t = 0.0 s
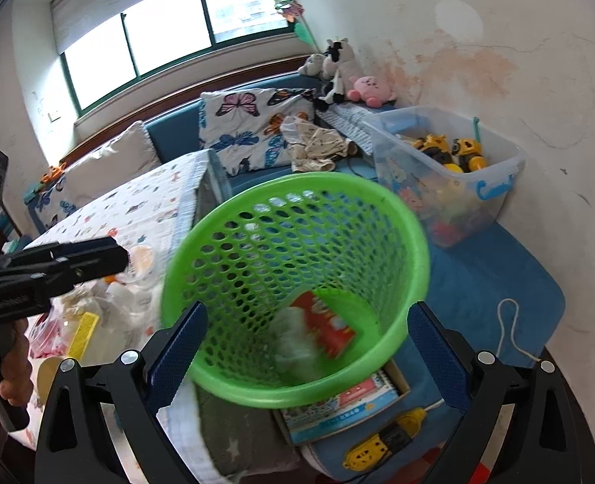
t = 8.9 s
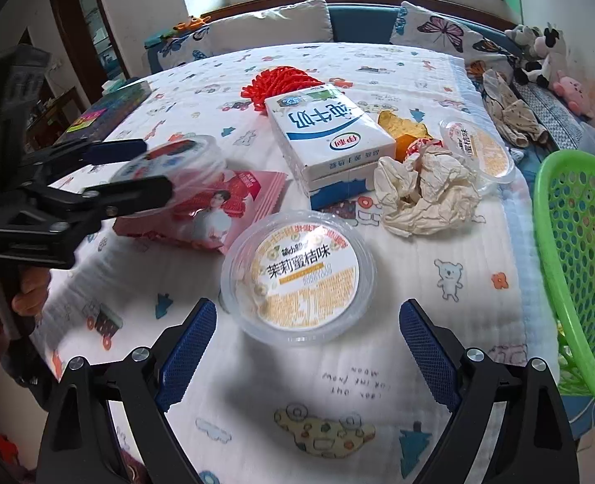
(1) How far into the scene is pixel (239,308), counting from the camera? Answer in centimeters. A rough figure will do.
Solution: 11cm.
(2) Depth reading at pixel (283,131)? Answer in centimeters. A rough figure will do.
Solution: 16cm.
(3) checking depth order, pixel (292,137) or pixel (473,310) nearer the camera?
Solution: Pixel (473,310).
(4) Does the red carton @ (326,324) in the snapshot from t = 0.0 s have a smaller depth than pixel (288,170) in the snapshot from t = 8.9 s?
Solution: No.
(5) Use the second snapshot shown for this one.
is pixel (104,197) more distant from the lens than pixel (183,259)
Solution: No.
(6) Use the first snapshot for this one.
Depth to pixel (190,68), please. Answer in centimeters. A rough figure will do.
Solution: 147cm.
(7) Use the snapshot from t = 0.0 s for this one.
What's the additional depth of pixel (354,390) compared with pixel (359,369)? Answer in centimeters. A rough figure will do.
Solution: 21cm.
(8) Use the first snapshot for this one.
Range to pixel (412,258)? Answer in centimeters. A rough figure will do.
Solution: 20cm.
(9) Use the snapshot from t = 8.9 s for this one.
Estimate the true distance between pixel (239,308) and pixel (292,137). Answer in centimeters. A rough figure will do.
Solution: 11cm.
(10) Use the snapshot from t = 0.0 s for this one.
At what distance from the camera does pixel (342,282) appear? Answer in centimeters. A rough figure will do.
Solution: 42cm.
